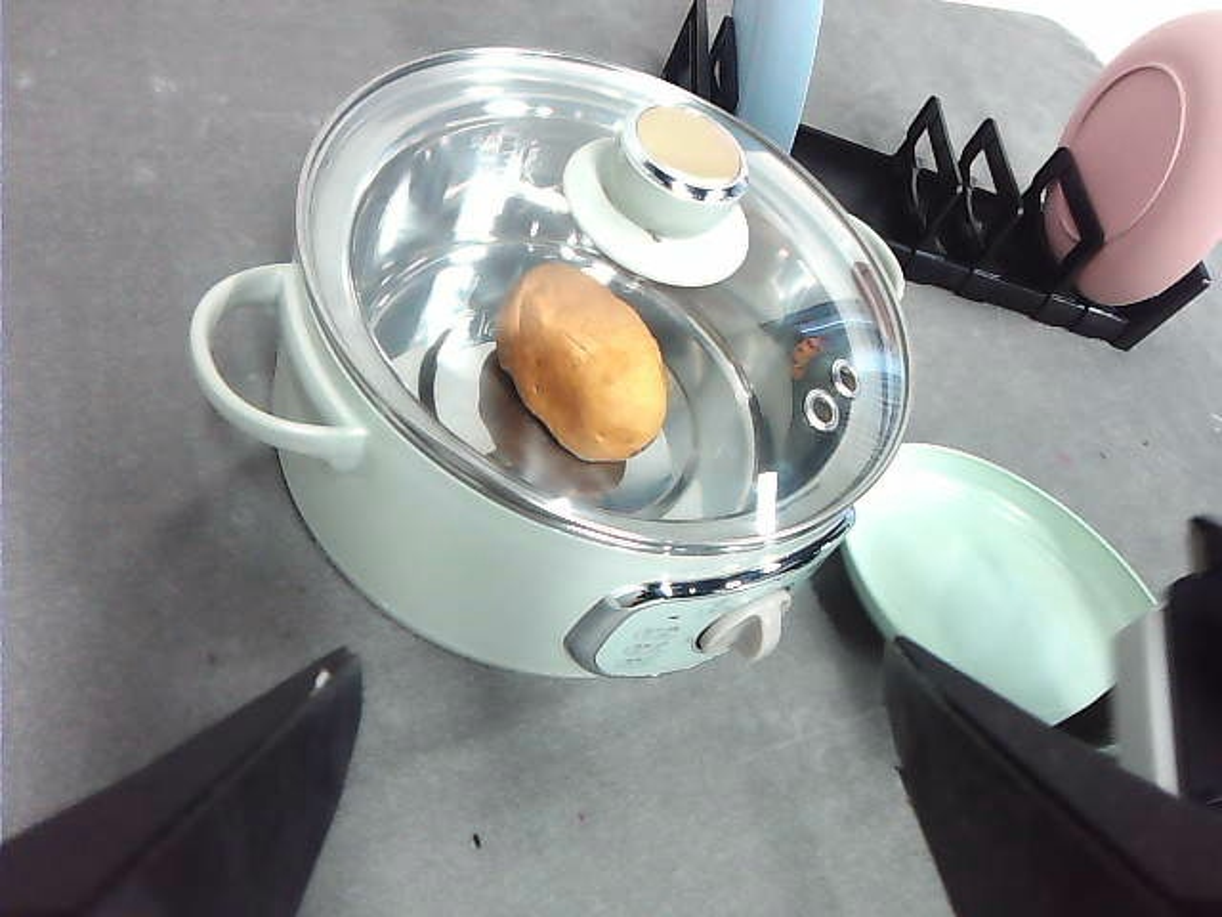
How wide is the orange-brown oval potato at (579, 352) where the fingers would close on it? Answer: 8.6 cm
